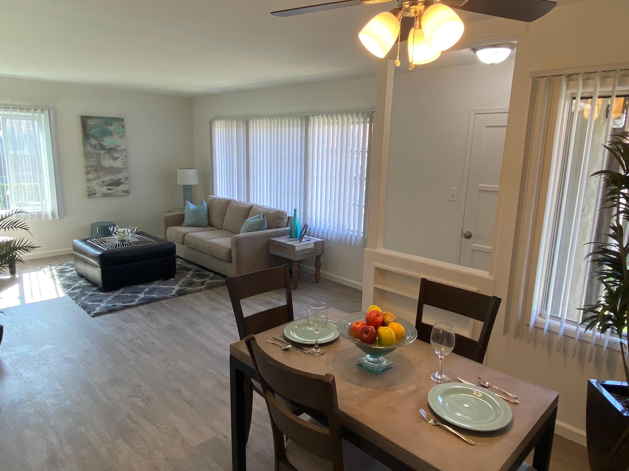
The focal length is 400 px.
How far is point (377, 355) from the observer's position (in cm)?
160

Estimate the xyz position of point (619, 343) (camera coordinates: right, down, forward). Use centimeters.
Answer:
(164, 58, 213)

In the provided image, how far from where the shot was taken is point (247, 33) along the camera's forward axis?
115 inches

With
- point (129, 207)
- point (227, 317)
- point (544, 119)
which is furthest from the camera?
point (129, 207)

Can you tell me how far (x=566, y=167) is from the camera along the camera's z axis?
7.42ft

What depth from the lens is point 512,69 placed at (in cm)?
333

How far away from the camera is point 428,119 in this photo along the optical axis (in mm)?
4050

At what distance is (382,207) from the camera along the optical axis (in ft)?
10.1

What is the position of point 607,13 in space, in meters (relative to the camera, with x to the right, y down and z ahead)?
(1.49, -1.13, 2.01)

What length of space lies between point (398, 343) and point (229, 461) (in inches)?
50.5

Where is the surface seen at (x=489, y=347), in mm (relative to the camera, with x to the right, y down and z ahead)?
(1148, 740, 2604)

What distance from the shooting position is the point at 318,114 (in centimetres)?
504

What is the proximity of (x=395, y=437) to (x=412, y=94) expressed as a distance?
3669mm

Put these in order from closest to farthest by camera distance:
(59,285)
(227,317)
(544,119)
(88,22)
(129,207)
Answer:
(544,119)
(88,22)
(227,317)
(59,285)
(129,207)

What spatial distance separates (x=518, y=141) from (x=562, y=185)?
353 mm

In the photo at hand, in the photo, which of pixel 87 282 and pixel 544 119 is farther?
pixel 87 282

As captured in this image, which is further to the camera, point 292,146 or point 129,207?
point 129,207

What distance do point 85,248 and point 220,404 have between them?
313 cm

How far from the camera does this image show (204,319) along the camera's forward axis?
3964mm

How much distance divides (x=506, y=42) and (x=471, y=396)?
87.2 inches

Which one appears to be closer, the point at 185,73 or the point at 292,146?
the point at 185,73

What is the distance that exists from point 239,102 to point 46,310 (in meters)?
3.98

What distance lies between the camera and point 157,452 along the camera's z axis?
7.32ft
